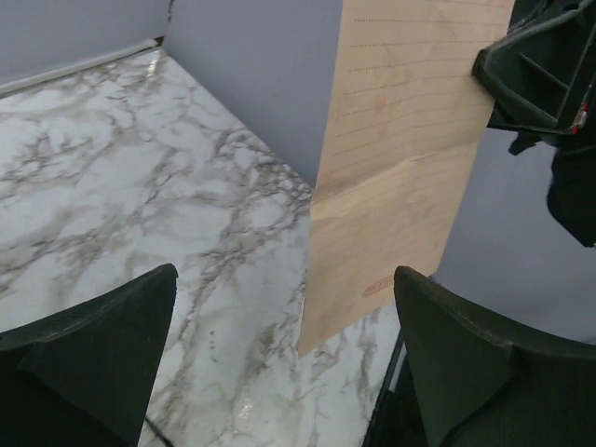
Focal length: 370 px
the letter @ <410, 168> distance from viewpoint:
19.4 cm
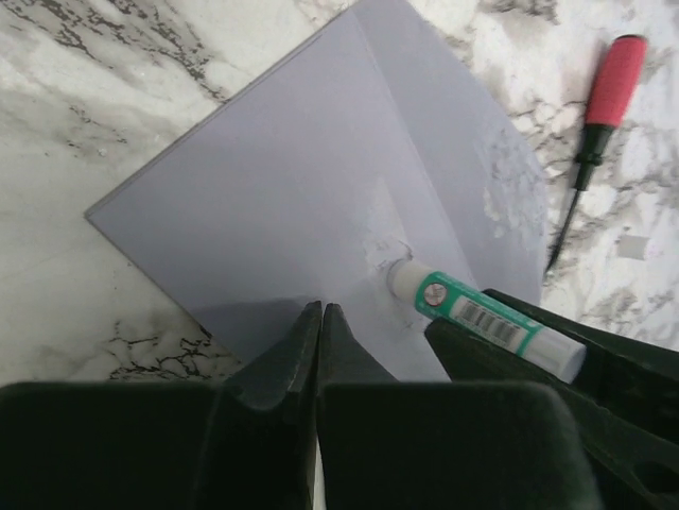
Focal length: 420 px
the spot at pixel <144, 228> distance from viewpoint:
11.9 cm
